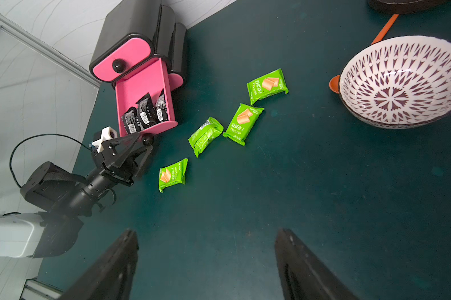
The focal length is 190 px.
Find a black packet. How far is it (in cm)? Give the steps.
Position in the image: (148, 118)
Edges: (141, 98), (150, 126)
Size in the image = sqrt((150 - 141)^2 + (126 - 98)^2) = 29 px
True size ≈ 7.1 cm
Depth = focal length * true size / size in the image = 190 * 7.1 / 29 = 46.5 cm
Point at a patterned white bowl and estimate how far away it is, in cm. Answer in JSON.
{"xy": [403, 83], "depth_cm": 25.6}
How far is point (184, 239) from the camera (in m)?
0.363
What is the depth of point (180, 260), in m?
0.351
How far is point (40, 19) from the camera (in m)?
0.692
